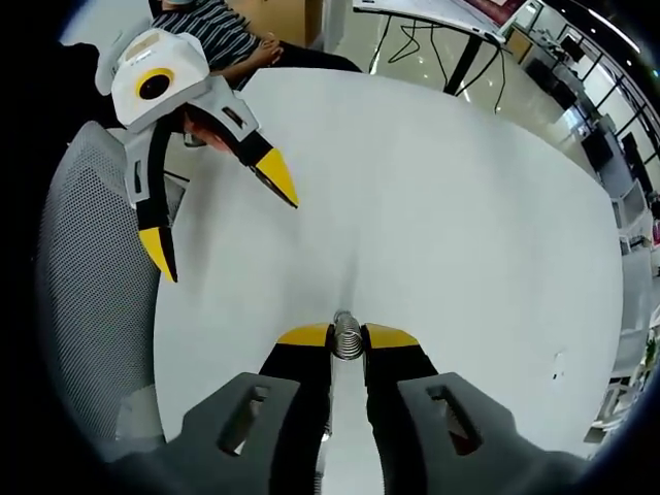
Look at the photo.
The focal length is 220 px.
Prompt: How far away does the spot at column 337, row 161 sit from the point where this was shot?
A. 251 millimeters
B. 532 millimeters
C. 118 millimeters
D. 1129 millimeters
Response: A. 251 millimeters

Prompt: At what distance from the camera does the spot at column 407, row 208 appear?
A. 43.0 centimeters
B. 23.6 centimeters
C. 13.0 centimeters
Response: B. 23.6 centimeters

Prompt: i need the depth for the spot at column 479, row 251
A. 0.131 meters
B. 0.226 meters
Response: B. 0.226 meters

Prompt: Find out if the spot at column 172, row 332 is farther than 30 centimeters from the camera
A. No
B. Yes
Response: A. No

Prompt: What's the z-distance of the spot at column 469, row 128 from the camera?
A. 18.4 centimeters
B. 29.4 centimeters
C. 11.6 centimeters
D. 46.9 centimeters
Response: B. 29.4 centimeters

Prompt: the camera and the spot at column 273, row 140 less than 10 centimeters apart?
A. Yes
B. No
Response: B. No

